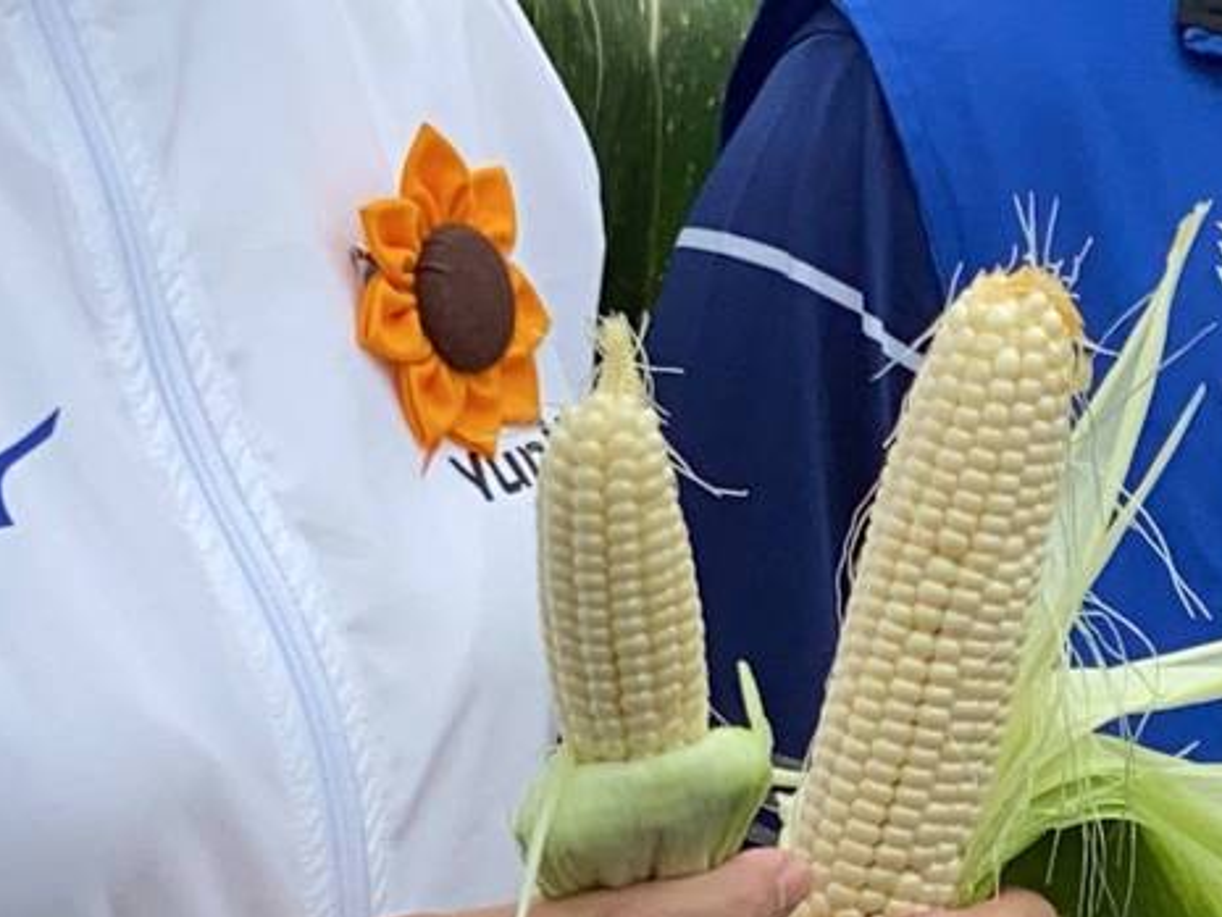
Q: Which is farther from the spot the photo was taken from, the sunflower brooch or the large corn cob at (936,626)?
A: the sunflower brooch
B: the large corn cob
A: A
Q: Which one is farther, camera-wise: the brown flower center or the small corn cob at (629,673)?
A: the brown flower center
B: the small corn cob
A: A
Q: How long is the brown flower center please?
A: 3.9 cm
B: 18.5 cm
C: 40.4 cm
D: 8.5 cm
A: A
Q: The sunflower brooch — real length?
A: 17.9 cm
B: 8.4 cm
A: B
